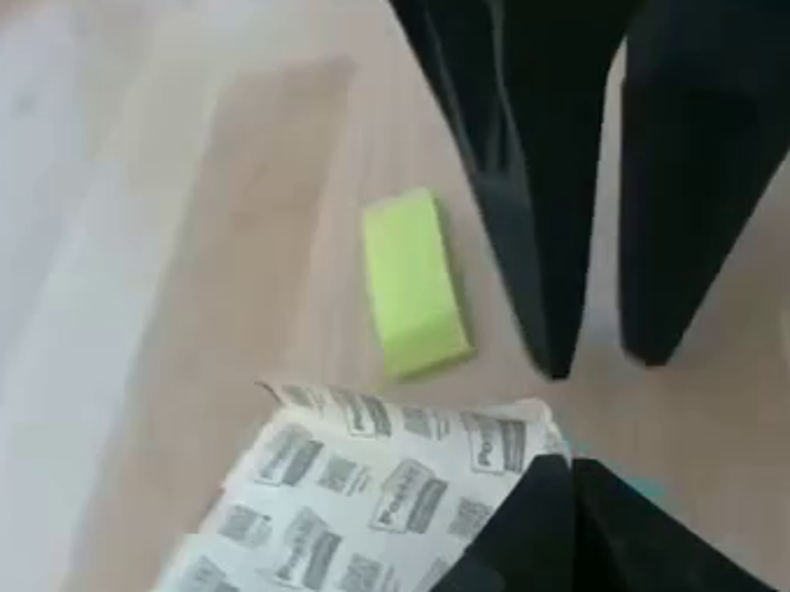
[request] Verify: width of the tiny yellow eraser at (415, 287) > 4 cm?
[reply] nope
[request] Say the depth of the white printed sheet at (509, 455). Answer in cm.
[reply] 15.0 cm
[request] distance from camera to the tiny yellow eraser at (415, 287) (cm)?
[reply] 18.4 cm
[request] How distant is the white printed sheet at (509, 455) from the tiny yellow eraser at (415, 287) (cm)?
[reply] 5.4 cm
